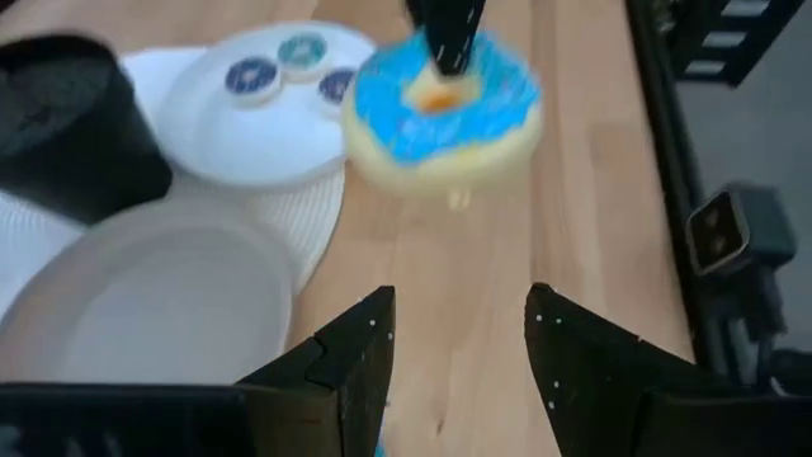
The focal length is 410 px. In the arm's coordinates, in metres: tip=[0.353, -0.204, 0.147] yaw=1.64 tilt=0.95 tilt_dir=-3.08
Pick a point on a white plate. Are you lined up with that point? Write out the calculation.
White plate: pixel (242, 151)
Where the gripper would land if it went straight down: (427, 416)
Offset right in the picture: about -0.148 m
Offset up in the picture: about 0.204 m
Picture right, in the arm's axes = (cos(yaw), sin(yaw)) = (cos(1.64), sin(1.64)) = (-0.069, 0.998)
Picture up, in the arm's axes = (-sin(yaw), cos(yaw)) = (-0.998, -0.069)
Move = offset right * picture right + offset up * picture up = -0.148 * (-0.069, 0.998) + 0.204 * (-0.998, -0.069) = (-0.193, -0.162) m
Goal = tip + move = (0.353, -0.204) + (-0.193, -0.162) = (0.160, -0.366) m
Distance to move = sqrt((-0.193)^2 + (-0.162)^2) = 0.252 m
Lined up (within 0.02 m)? 0.252 >= 0.02, so no
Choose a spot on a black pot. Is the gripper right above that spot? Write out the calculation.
Black pot: pixel (65, 114)
Where the gripper would land if it went straight down: (427, 416)
Offset right in the picture: about -0.226 m
Offset up in the picture: about 0.161 m
Picture right, in the arm's axes = (cos(yaw), sin(yaw)) = (cos(1.64), sin(1.64)) = (-0.069, 0.998)
Picture up, in the arm's axes = (-sin(yaw), cos(yaw)) = (-0.998, -0.069)
Move = offset right * picture right + offset up * picture up = -0.226 * (-0.069, 0.998) + 0.161 * (-0.998, -0.069) = (-0.145, -0.237) m
Goal = tip + move = (0.353, -0.204) + (-0.145, -0.237) = (0.208, -0.441) m
Distance to move = sqrt((-0.145)^2 + (-0.237)^2) = 0.278 m
Lined up (within 0.02 m)? 0.278 >= 0.02, so no
